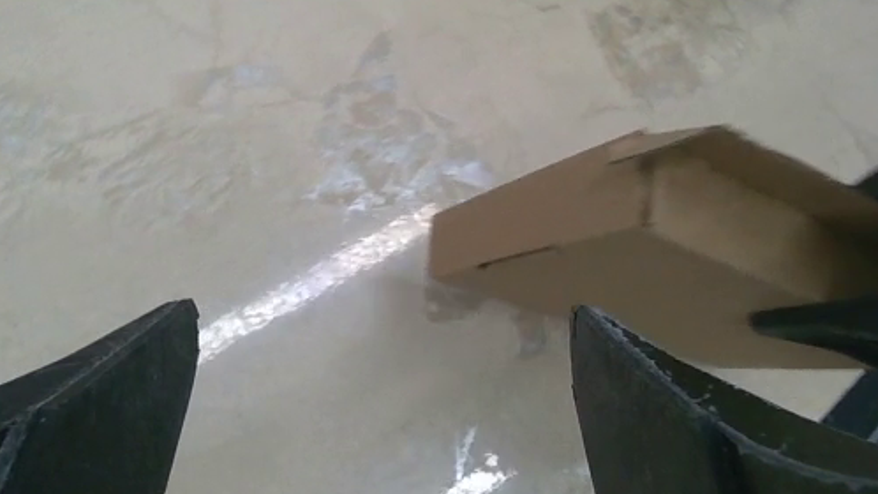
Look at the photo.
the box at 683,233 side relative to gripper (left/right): right
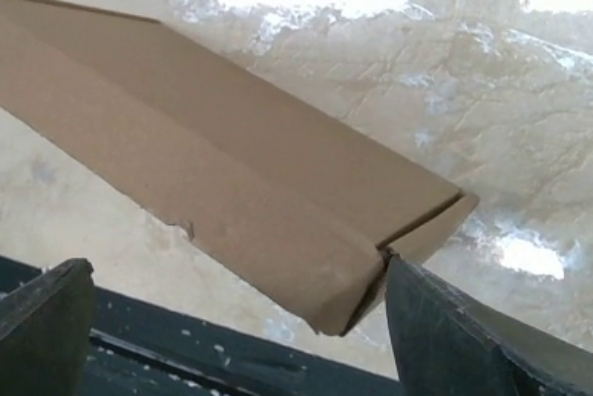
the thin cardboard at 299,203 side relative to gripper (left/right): right
